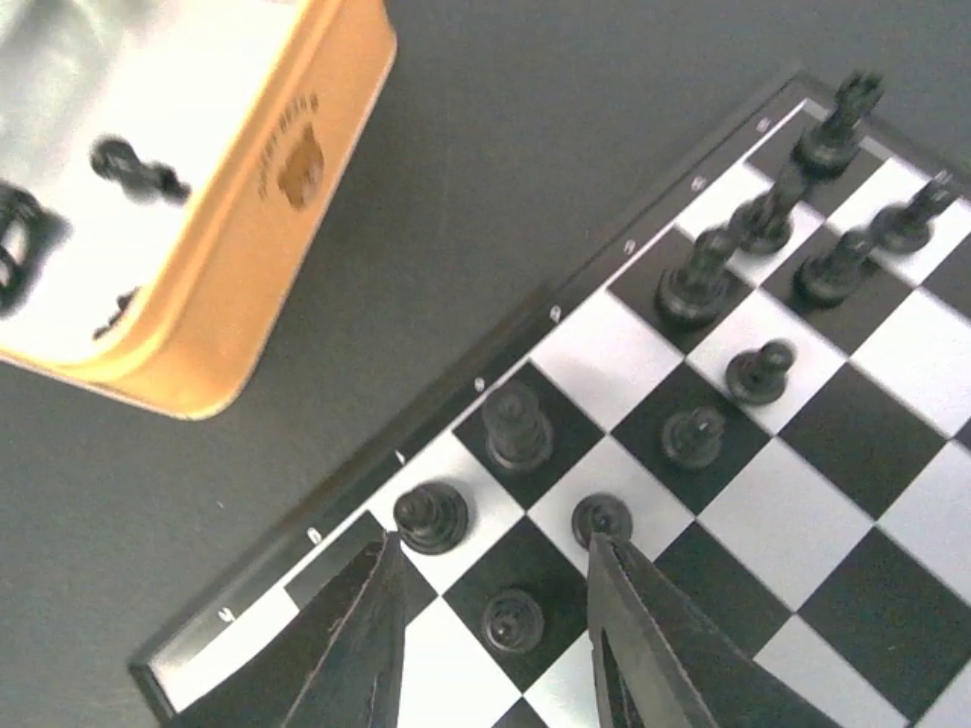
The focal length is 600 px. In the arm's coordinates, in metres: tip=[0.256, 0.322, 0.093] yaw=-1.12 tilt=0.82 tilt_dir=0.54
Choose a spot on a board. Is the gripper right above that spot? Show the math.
Board: pixel (600, 352)
Where the gripper would land: (519, 580)
Error right in the picture ≈ 0.025 m
Error up in the picture ≈ 0.062 m
Picture right, in the arm's axes = (cos(yaw), sin(yaw)) = (cos(-1.12), sin(-1.12)) = (0.436, -0.900)
Picture up, in the arm's axes = (-sin(yaw), cos(yaw)) = (0.900, 0.436)
Move = error right × picture right + error up × picture up = 0.025 × (0.436, -0.900) + 0.062 × (0.900, 0.436) = (0.067, 0.005) m
Target = tip + move = (0.256, 0.322) + (0.067, 0.005) = (0.323, 0.327) m
Length of the move = √(0.067² + 0.005²) = 0.067 m
Lined up (within 0.02 m)? 0.067 ≥ 0.02, so no
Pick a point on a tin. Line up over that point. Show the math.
Tin: pixel (266, 205)
Where the gripper would land: (519, 580)
Error right in the picture ≈ -0.073 m
Error up in the picture ≈ 0.106 m
Picture right, in the arm's axes = (cos(yaw), sin(yaw)) = (cos(-1.12), sin(-1.12)) = (0.436, -0.900)
Picture up, in the arm's axes = (-sin(yaw), cos(yaw)) = (0.900, 0.436)
Move = error right × picture right + error up × picture up = -0.073 × (0.436, -0.900) + 0.106 × (0.900, 0.436) = (0.064, 0.112) m
Target = tip + move = (0.256, 0.322) + (0.064, 0.112) = (0.320, 0.434) m
Length of the move = √(0.064² + 0.112²) = 0.129 m
Lined up already (within 0.02 m)? 0.129 ≥ 0.02, so no
